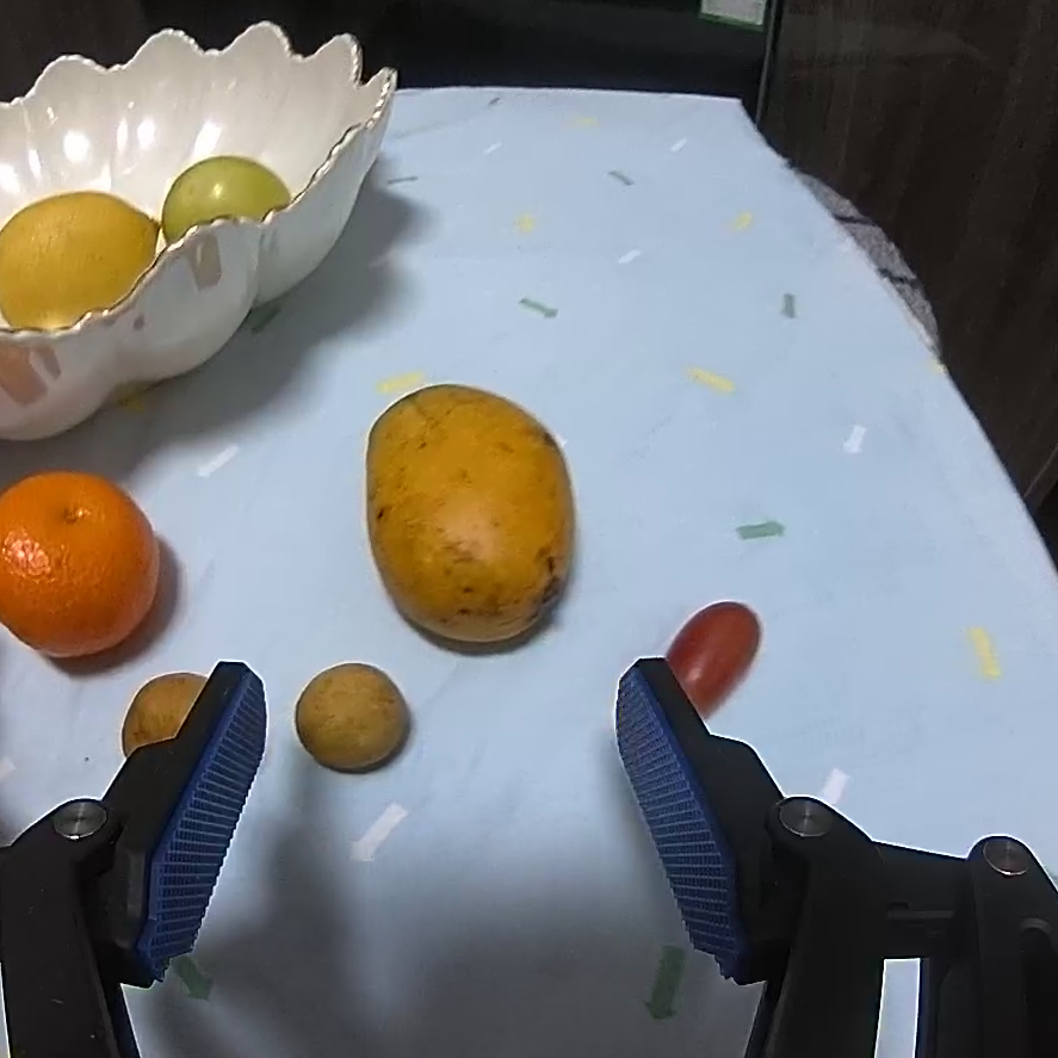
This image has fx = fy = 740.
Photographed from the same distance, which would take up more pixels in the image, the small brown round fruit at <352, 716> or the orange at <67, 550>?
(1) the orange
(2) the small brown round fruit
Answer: 1
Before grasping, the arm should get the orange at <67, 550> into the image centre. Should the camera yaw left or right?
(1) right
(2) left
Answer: 2
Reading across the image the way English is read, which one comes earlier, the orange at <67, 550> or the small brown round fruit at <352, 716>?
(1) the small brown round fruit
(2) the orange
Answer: 2
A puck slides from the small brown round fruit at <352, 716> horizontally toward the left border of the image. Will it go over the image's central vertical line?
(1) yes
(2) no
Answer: 2
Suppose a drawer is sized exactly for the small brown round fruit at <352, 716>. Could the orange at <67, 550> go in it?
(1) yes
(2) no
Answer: 2
